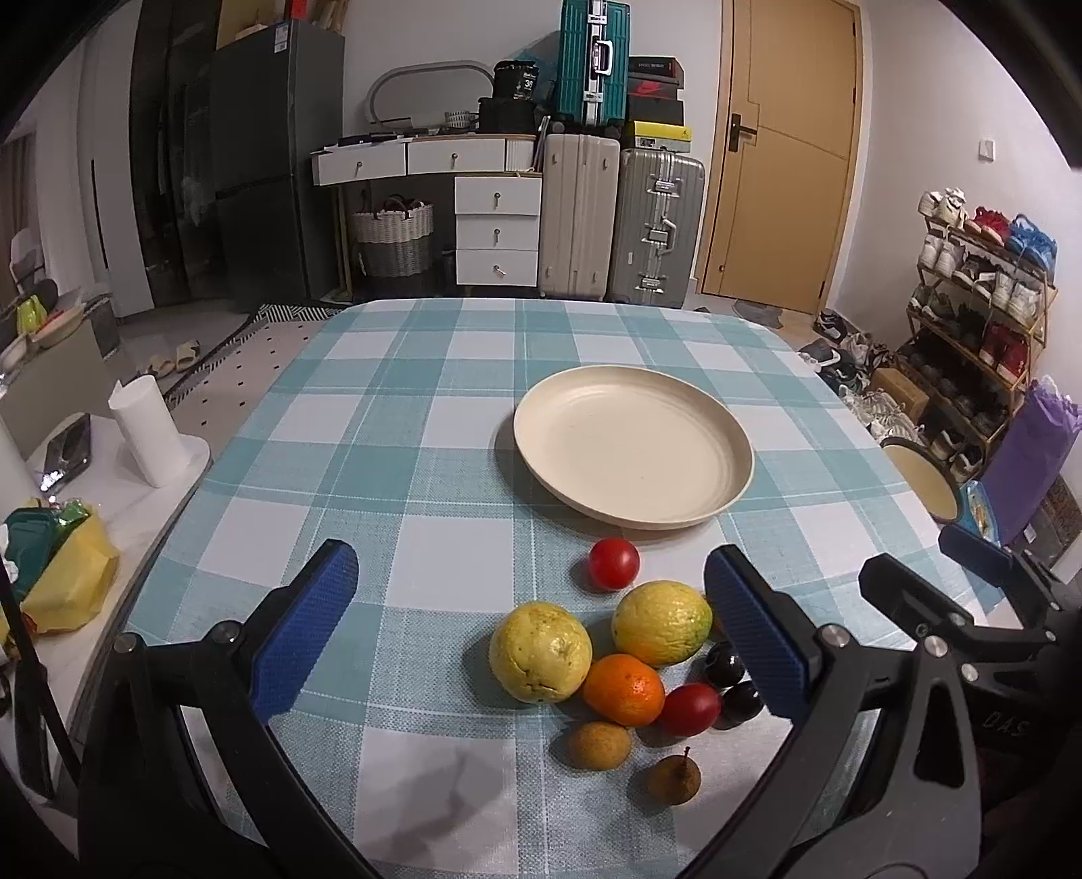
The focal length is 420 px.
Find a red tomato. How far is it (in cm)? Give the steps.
Location: (614, 565)
Edges: (585, 564), (640, 564)
Size in the image = 640 - 585 = 55 px
Actual size ≈ 3.5 cm
Distance from the camera = focal length * actual size / size in the image = 420 * 3.5 / 55 = 26.7 cm
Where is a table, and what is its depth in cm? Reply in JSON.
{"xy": [406, 433], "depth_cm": 37.9}
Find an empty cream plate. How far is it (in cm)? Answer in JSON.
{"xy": [633, 454], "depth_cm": 36.7}
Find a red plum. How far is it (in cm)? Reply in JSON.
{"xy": [690, 708], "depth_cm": 16.7}
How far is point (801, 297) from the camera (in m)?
2.243
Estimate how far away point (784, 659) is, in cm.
6.4
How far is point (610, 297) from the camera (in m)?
1.836
